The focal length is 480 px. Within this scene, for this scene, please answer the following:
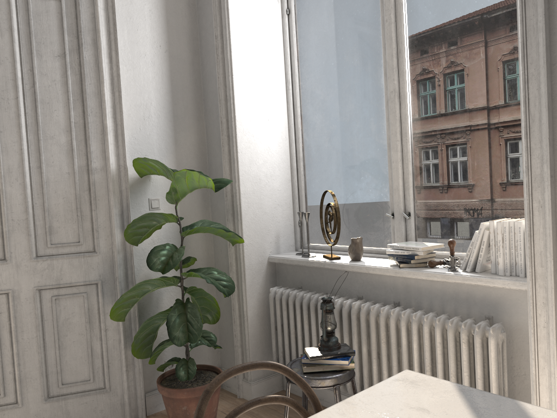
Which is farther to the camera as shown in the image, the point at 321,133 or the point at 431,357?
the point at 321,133

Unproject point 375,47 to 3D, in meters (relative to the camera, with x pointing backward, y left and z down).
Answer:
(-2.88, -0.58, -0.99)

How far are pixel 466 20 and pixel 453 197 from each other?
2.94ft

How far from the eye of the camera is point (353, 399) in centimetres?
136

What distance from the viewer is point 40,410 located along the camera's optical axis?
9.44 ft

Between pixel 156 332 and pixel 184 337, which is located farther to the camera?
pixel 156 332

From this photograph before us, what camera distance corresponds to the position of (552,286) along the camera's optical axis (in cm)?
171

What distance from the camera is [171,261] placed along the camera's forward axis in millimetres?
2606

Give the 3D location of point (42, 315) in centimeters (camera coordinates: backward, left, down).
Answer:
(-288, 141, 61)

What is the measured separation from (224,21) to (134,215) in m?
1.38

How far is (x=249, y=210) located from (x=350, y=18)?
4.48ft

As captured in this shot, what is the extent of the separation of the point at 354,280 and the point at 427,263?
1.58 ft

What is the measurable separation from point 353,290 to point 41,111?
6.99 ft

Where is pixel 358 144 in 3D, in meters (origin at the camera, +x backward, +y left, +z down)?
(-3.03, -0.50, -0.43)

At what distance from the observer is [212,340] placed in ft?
9.19

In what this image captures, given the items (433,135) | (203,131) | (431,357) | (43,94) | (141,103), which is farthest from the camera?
(203,131)

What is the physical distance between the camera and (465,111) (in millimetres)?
2483

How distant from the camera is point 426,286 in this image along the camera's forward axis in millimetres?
2462

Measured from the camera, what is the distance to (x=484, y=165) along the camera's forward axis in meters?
2.43

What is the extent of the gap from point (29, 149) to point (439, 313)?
2.47 m

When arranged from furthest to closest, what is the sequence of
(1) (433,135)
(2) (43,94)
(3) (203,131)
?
(3) (203,131) → (2) (43,94) → (1) (433,135)

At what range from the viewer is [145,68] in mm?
3115

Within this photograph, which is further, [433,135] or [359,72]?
[359,72]
